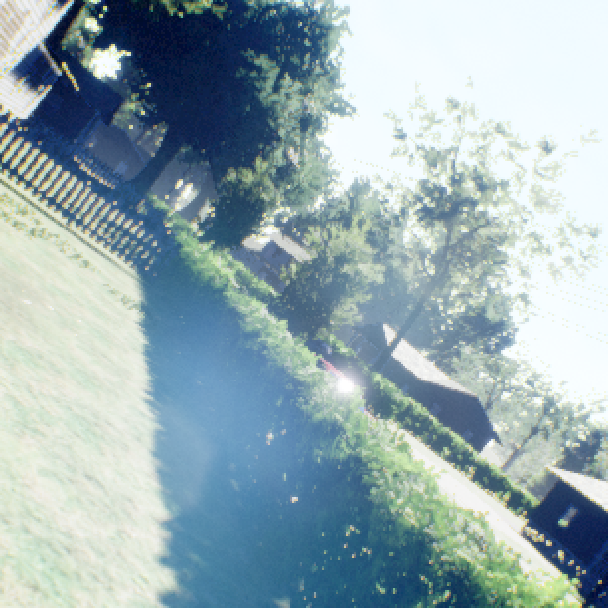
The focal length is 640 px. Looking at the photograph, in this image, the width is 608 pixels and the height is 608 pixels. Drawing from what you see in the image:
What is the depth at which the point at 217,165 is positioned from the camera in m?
67.3

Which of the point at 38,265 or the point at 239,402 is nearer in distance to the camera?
the point at 239,402

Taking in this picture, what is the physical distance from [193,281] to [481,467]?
45576 millimetres

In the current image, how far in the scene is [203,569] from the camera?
5.43 metres

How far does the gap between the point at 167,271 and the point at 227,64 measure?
39.0 meters

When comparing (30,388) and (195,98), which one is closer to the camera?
(30,388)

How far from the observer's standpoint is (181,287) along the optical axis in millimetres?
19133

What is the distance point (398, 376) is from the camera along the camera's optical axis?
6718 cm

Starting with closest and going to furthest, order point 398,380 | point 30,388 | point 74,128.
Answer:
1. point 30,388
2. point 74,128
3. point 398,380

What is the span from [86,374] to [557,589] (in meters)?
5.91

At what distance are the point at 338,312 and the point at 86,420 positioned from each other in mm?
12413

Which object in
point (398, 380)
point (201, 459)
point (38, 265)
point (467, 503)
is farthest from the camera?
point (398, 380)

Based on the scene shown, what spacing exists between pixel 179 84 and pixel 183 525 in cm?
5402

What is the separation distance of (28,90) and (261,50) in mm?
31992

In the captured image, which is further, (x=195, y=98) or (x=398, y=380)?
(x=398, y=380)

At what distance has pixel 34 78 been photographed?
34.5 m

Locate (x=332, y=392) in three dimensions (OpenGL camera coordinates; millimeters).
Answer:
(363, -1127, -7858)

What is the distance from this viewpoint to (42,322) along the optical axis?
8.68 meters

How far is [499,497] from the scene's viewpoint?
57792 mm

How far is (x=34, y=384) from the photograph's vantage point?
6.56 metres

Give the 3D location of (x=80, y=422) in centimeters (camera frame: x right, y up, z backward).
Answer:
(-228, -123, -650)

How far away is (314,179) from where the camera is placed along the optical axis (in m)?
65.7

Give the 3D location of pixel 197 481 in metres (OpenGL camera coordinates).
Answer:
(-1.23, -2.09, -7.29)
